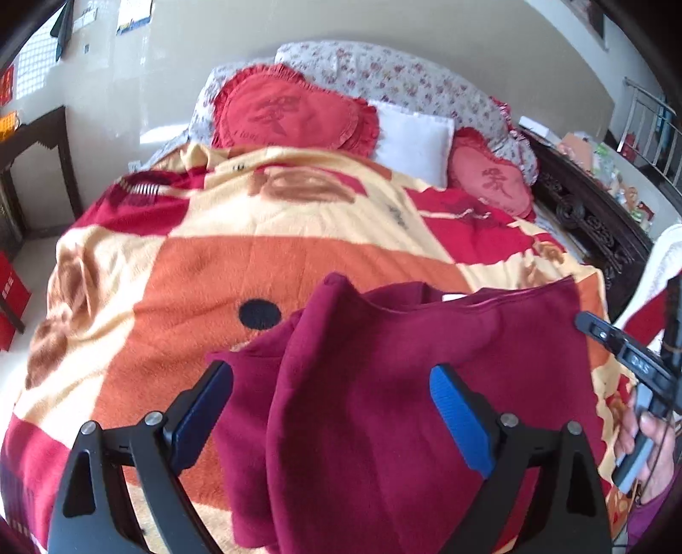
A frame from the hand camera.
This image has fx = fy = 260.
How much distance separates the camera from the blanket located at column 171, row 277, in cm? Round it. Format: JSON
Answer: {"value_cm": 20}
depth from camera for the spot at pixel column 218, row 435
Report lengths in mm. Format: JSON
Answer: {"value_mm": 138}
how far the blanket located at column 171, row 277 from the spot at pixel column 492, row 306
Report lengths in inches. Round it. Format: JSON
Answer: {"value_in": 12}
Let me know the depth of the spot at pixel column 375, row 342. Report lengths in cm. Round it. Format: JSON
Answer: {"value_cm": 19}
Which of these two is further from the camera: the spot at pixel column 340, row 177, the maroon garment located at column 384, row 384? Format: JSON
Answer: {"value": "spot at pixel column 340, row 177"}
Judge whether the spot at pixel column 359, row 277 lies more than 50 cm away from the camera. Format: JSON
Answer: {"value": false}
